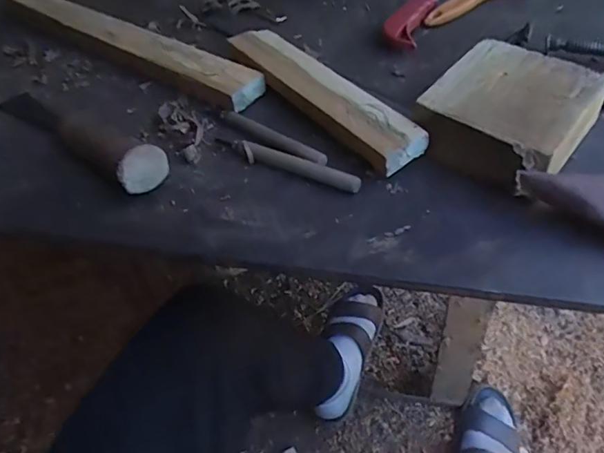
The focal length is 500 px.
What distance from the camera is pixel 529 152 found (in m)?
0.319

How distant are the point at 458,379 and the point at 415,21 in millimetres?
614

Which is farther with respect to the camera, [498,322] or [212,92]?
[498,322]

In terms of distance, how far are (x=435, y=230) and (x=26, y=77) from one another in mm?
469

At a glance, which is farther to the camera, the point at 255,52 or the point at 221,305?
the point at 221,305

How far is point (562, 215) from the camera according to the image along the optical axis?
33.2cm

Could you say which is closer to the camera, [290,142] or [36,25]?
[290,142]

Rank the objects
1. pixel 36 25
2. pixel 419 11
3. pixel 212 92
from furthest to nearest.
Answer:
pixel 36 25 → pixel 419 11 → pixel 212 92

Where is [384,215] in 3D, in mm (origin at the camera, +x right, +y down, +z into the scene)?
(57, -8, 346)

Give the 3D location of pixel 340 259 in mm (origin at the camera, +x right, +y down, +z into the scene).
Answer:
(25, 21, 323)

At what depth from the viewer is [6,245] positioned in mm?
1351

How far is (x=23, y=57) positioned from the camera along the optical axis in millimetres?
585

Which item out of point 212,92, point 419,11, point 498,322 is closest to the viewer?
point 212,92

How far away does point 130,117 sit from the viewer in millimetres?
465

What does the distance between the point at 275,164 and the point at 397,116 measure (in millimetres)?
99

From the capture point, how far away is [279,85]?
17.67 inches

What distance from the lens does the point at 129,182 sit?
367 mm

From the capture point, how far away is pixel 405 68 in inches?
18.55

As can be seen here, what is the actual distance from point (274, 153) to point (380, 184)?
0.086 metres

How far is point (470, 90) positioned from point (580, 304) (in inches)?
6.61

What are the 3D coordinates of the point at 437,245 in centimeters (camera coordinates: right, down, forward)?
(8.8, 1.2, 32.3)

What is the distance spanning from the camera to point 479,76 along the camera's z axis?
0.375 m

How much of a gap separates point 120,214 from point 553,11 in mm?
487
